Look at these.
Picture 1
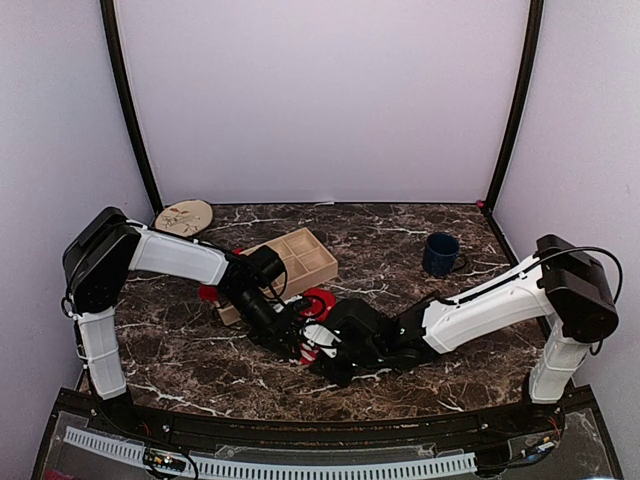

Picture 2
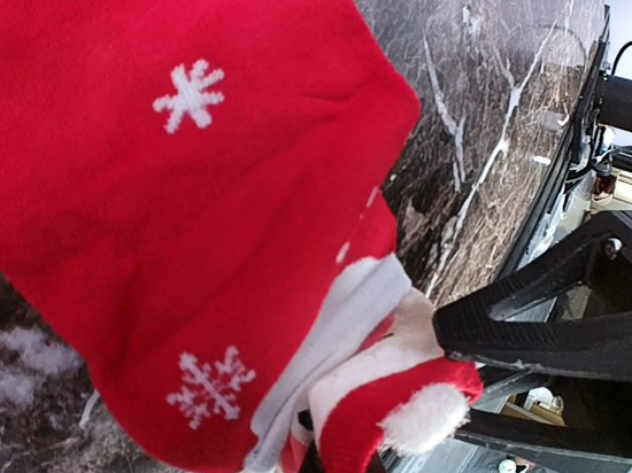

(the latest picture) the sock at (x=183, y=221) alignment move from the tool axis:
1.0in to the left, 2.5in up
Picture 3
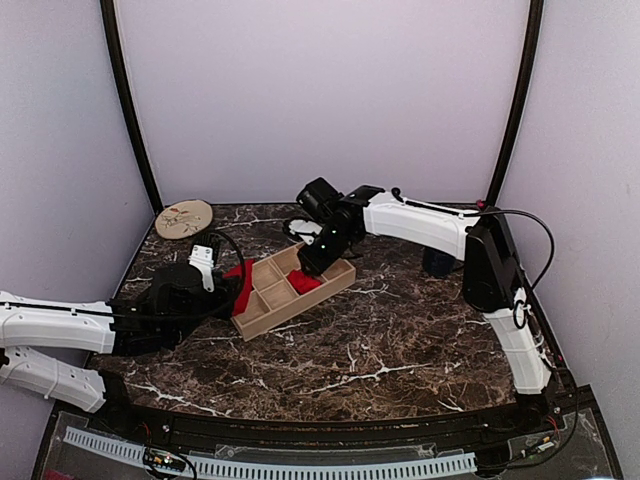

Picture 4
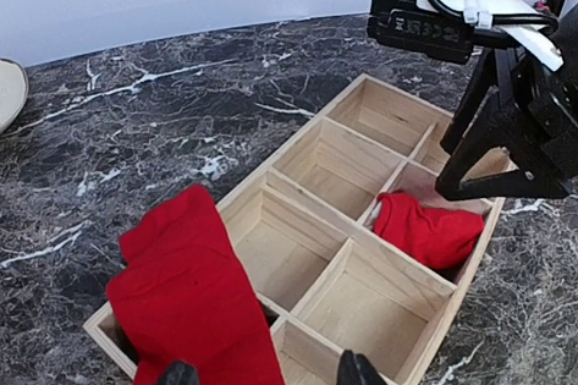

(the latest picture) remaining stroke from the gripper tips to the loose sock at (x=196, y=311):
3.8in
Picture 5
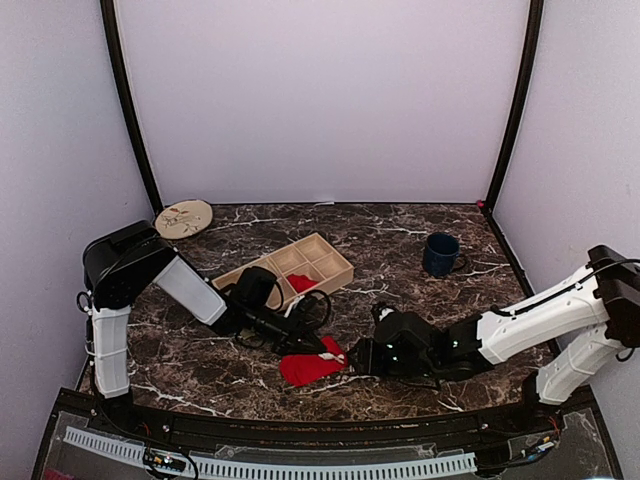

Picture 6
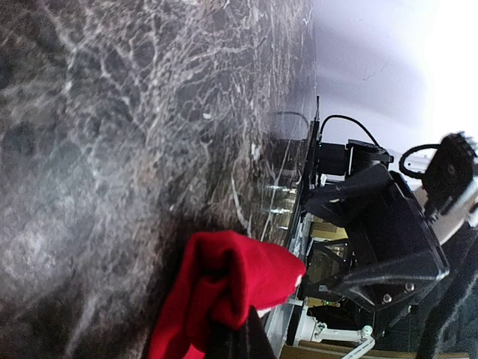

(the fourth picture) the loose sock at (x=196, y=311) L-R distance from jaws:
1.4in to the left
